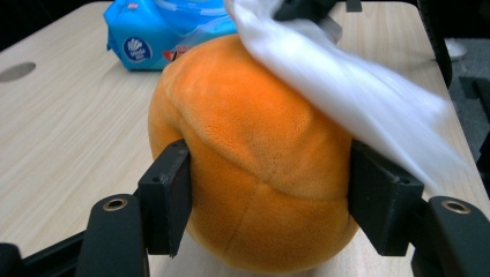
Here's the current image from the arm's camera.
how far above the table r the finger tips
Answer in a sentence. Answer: To bring its tips level with the table, the hand must descend 70mm.
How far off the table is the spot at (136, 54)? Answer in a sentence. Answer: The spot at (136, 54) is 28mm above the table.
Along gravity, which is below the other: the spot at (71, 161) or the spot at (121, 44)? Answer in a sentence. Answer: The one that's lower is the spot at (71, 161).
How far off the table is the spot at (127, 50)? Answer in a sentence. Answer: Relative to the table, the height of the spot at (127, 50) is 32mm.
